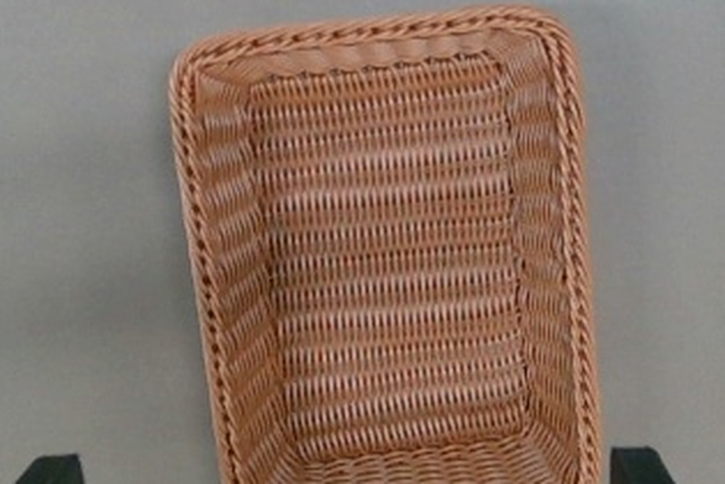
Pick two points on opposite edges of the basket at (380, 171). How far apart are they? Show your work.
True size ≈ 24.1 cm
Opposite edges: (199, 299), (589, 261)
Size in pixels = √((589 - 199)² + (299 - 261)²) = 392 px
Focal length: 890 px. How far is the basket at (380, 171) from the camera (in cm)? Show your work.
Depth = focal length × true size / size in pixels = 890 × 24.1 / 392 = 54.7 cm
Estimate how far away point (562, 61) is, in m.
0.525
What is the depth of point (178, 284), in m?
0.612
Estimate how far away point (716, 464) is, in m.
0.634
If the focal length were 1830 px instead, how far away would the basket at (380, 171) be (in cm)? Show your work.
Depth = focal length × true size / size in pixels = 1830 × 24.1 / 392 = 112.5 cm
